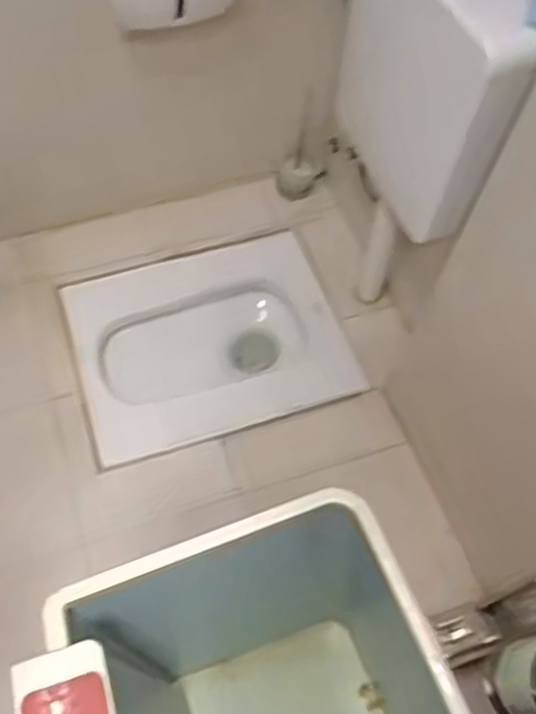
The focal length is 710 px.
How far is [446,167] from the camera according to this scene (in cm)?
102.1

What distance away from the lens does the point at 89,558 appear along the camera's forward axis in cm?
129.0

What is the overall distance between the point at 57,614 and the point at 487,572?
1006 millimetres

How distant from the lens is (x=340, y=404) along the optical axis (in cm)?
146.4

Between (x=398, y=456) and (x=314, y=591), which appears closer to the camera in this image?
(x=314, y=591)

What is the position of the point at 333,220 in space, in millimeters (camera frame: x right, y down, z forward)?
(152, -322, 1657)

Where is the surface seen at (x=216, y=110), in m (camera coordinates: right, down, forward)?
(-0.110, -0.531, 1.481)

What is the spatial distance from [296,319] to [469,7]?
2.724 ft

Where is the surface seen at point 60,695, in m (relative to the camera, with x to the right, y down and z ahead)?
(-0.132, 0.212, 0.460)

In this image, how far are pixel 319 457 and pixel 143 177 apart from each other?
0.724 meters

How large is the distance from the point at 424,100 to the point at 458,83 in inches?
4.00

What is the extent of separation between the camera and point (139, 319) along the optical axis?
1.583 meters

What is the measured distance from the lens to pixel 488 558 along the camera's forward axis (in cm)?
132.2

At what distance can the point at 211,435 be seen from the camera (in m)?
1.447

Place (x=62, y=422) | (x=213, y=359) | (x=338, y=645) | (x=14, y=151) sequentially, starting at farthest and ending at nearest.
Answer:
(x=213, y=359) > (x=14, y=151) > (x=62, y=422) > (x=338, y=645)

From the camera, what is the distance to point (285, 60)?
1.418 meters

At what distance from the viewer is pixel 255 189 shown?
5.224ft

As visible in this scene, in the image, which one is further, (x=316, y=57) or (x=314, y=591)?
(x=316, y=57)

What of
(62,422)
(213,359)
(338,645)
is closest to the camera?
(338,645)

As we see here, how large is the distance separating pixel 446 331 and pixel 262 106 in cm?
62.9

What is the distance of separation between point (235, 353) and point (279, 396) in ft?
0.813

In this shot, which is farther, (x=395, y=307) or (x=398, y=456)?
(x=395, y=307)

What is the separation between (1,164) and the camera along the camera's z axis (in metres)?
1.533
